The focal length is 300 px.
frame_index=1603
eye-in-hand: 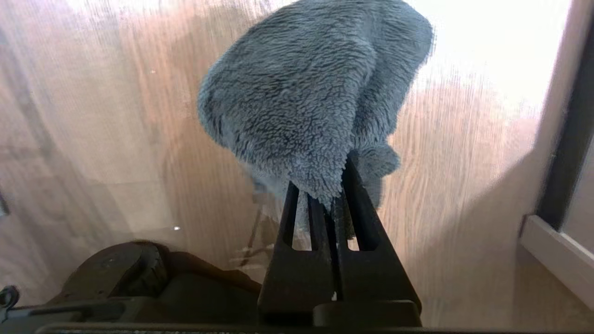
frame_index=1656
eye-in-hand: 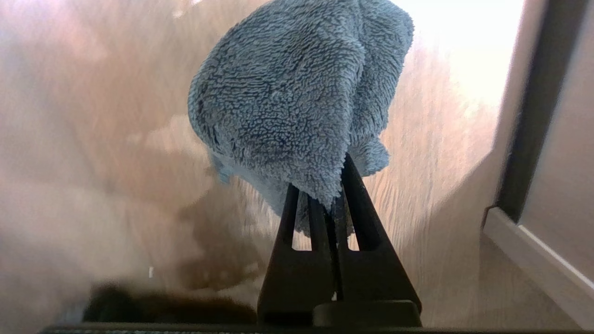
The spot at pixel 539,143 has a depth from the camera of 42.3 centimeters.
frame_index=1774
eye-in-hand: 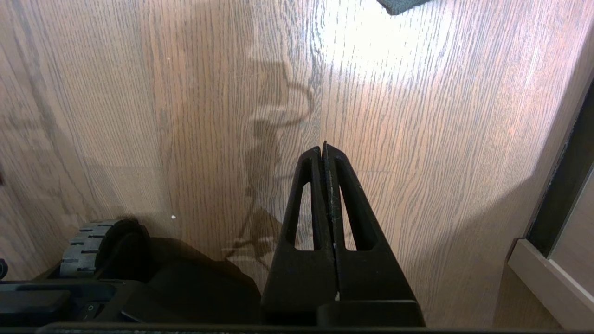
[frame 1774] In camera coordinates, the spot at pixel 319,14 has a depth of 39.1 centimeters.
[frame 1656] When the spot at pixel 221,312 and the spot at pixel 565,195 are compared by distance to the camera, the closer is the spot at pixel 565,195.
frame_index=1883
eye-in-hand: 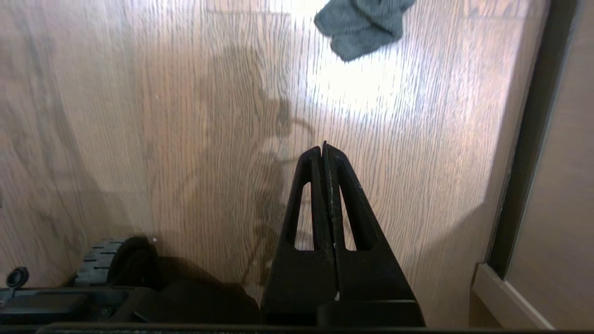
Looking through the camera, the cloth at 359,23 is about 42.9 centimeters away.
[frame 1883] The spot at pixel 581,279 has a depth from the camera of 35.8 centimeters.
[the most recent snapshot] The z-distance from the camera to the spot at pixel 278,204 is 53.0 centimeters.
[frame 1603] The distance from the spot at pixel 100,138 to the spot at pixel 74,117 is 4.4 centimeters.
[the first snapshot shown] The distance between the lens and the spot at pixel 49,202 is 50.4 centimeters.
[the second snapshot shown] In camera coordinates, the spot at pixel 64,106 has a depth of 36.2 centimeters.
